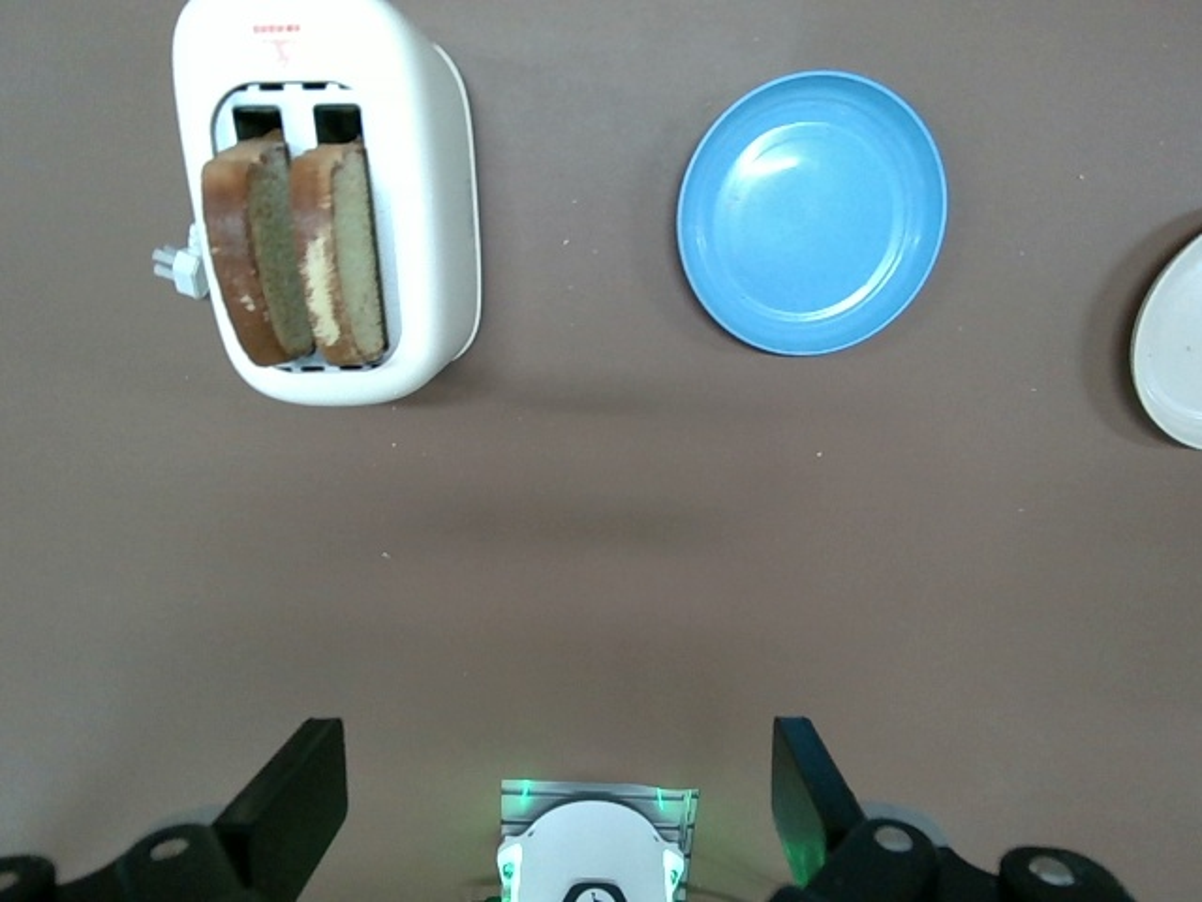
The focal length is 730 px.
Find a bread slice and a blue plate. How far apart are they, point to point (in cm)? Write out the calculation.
Bread slice: at (245, 179), depth ≈ 32.7 cm
Blue plate: at (812, 217), depth ≈ 54.4 cm
Difference in the image plane ≈ 32.3 cm
Depth difference = 54.4 - 32.7 = 21.7 cm
Total distance = √(difference in the image plane² + depth difference²) = √(32.3² + 21.7²) = 38.9 cm
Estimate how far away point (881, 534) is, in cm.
63.8
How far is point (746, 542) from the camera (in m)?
0.64
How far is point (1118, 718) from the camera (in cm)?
70.9
